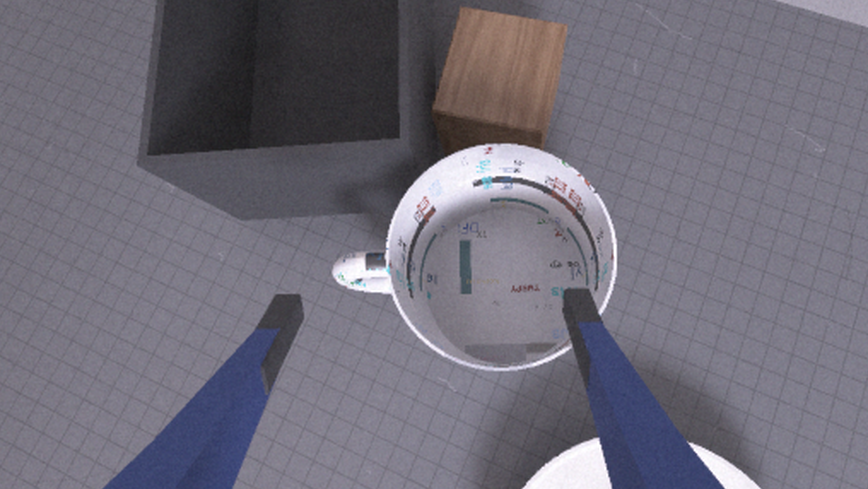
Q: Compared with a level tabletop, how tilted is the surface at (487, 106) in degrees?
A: 0°
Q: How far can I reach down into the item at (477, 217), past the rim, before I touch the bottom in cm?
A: 7.9 centimeters
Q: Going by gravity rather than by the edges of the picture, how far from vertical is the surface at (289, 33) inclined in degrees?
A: 90°
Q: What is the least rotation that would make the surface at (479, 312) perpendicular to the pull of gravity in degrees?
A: 0°
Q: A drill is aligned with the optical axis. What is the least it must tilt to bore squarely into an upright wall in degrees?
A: 75°
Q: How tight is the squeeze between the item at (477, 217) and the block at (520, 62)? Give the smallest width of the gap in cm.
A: 1.8 centimeters
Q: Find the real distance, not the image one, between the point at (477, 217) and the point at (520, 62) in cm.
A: 7.9 centimeters
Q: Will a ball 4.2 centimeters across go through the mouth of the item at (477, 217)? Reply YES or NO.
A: YES
